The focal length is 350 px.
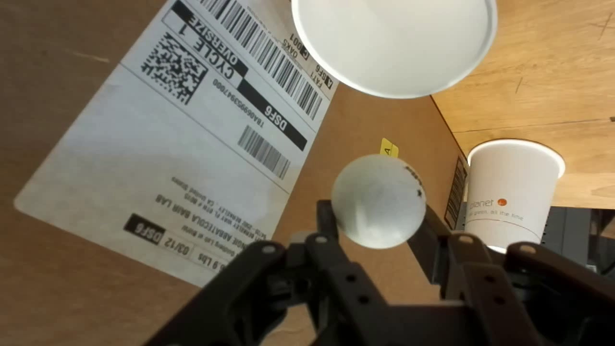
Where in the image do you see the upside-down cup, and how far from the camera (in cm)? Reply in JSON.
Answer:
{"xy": [511, 192], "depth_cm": 32.3}

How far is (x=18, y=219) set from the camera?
112 millimetres

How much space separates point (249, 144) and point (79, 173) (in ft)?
0.238

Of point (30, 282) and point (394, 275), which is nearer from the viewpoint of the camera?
point (30, 282)

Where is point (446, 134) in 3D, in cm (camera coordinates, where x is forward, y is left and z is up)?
(35.3, -13.7, 4.0)

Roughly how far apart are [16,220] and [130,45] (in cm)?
7.2

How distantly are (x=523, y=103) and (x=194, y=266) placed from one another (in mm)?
292

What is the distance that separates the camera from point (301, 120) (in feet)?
0.653

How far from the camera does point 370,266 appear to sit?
24.7 centimetres

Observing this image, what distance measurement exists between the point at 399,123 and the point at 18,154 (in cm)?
23.7

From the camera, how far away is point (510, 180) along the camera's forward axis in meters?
0.328

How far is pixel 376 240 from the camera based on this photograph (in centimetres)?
15.1

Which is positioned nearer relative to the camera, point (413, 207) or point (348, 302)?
point (348, 302)

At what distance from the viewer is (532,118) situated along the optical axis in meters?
0.309

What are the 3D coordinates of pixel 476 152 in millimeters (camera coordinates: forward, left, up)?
(370, -175, 24)

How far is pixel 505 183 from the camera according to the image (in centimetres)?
32.9

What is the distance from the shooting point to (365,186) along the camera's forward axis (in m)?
0.152

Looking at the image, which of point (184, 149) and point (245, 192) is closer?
point (184, 149)
